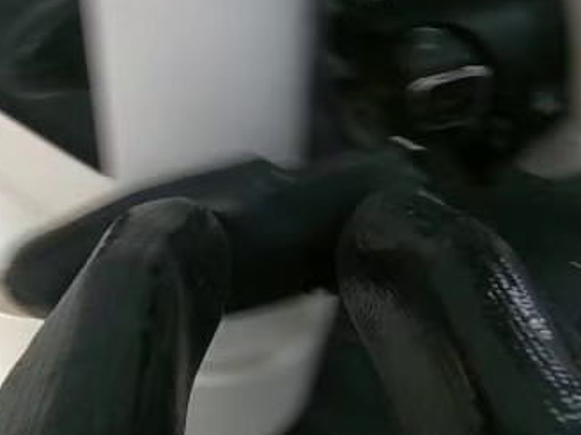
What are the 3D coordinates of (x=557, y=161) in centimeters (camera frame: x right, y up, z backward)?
(5.6, 1.2, -15.8)

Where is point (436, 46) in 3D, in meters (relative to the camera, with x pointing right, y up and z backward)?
(0.026, 0.031, -0.133)

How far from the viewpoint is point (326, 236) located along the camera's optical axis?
4.09 inches

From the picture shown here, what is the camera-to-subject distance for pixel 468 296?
2.78 inches

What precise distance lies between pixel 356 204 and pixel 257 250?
0.052 feet

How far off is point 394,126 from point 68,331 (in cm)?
9.3

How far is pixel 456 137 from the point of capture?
14.5cm

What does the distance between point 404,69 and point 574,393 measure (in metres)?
0.083

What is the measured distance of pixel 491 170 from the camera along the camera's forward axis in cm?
15.8

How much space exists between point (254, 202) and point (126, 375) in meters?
0.044

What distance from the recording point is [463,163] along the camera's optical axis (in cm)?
15.4

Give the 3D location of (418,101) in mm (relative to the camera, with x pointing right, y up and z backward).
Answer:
(23, 21, -135)

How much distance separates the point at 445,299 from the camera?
7.2 cm

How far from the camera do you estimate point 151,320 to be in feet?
0.221

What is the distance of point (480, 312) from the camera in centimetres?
6.9

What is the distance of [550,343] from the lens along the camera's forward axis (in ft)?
0.216

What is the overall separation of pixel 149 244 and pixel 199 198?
0.026m

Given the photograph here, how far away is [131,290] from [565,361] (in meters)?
0.039
